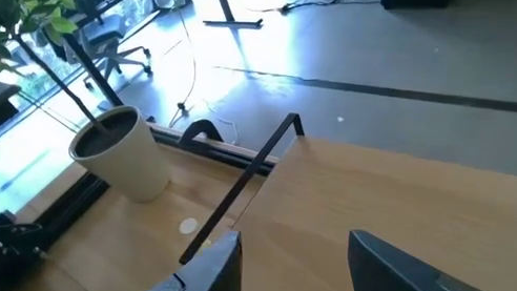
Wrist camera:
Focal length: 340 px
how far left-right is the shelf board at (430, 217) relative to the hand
right by 0.129 m
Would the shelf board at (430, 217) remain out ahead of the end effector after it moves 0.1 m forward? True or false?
true
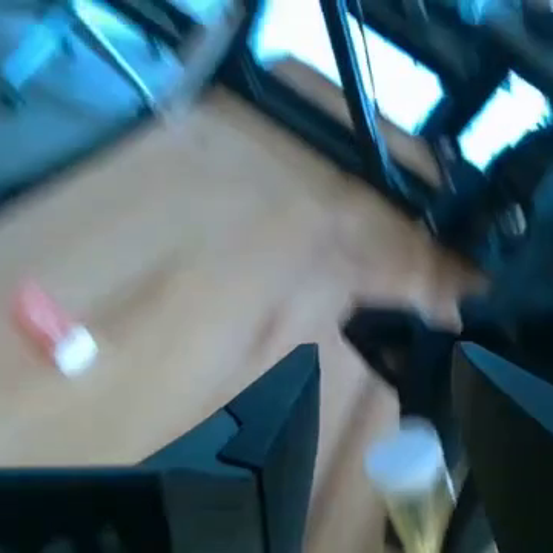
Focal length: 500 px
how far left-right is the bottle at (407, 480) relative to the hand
right by 0.009 m
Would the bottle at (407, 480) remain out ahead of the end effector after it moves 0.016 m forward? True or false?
true
